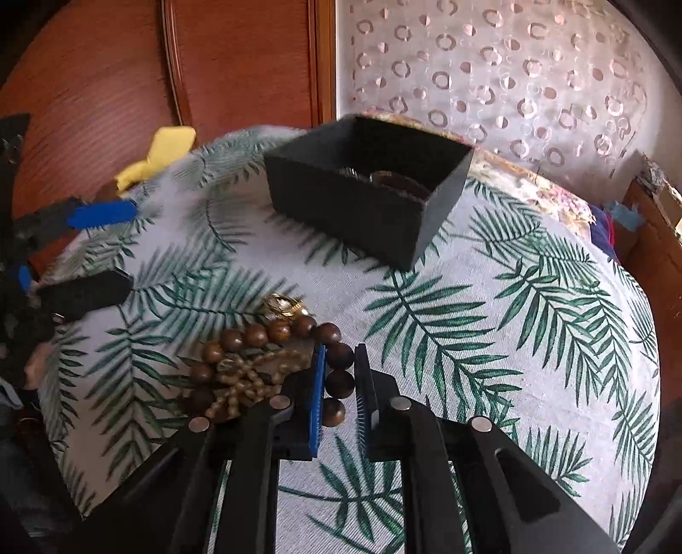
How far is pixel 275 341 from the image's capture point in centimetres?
13.3

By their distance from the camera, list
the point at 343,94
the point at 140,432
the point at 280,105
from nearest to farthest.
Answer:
the point at 140,432
the point at 280,105
the point at 343,94

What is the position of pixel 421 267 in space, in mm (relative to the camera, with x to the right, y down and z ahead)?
(56, -14, 172)

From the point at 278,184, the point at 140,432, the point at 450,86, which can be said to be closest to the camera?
the point at 140,432

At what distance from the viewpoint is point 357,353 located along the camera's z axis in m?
0.112

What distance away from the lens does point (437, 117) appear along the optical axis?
61.88 inches

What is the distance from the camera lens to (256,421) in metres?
0.068

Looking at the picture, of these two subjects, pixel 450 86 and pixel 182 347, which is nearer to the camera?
pixel 182 347

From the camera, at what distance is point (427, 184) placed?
8.77 inches

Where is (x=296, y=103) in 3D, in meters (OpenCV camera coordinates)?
(-0.206, -0.866, 1.006)

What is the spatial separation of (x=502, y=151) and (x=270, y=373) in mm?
2079

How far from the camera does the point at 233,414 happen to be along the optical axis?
0.108 m

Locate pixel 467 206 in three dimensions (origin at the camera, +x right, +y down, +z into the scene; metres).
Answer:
(0.121, -0.077, 0.220)

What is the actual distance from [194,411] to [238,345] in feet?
0.149

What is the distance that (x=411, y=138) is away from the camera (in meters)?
0.211

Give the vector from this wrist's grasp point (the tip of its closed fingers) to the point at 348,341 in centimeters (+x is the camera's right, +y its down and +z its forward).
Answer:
(0.4, -0.7, 1.1)

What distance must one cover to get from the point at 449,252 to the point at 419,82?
201.2 centimetres

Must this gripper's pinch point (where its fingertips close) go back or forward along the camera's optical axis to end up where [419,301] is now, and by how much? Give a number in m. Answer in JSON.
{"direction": "forward", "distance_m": 0.025}

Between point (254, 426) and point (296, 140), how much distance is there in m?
0.201

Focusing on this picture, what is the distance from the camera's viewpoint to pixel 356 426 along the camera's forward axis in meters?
0.111

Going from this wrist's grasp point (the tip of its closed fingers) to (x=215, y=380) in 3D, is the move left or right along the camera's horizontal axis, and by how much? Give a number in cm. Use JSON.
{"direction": "left", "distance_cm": 6.7}

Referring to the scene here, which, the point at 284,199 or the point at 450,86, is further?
the point at 450,86

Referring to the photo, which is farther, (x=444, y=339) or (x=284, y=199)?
(x=284, y=199)

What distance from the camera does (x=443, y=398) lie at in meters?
0.117

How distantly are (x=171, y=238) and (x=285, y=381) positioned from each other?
188 mm

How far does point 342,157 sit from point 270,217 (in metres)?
0.100

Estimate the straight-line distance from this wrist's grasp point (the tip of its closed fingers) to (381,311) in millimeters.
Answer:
39
